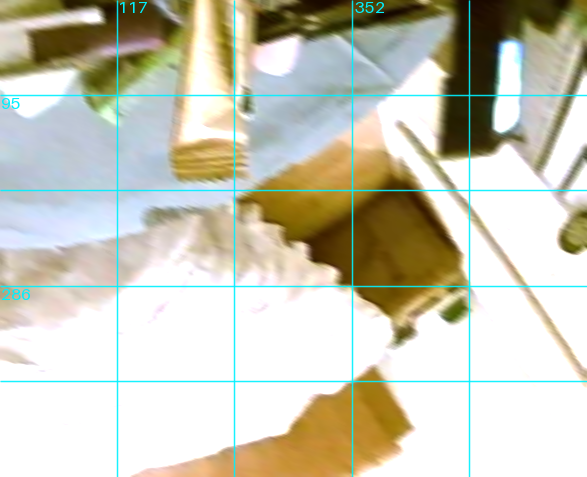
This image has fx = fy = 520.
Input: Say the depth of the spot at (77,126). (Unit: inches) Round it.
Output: 12 inches from the camera.
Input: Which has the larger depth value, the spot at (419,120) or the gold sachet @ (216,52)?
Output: The spot at (419,120), I'd say.
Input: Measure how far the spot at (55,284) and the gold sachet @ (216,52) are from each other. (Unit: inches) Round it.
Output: Best guess: 22 inches.
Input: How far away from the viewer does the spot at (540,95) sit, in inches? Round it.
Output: Roughly 25 inches.
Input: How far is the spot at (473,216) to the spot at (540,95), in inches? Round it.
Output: It's about 41 inches.
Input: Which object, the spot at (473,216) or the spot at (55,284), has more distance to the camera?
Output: I'd go with the spot at (473,216).
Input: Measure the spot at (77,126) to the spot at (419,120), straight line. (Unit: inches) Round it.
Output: ~54 inches
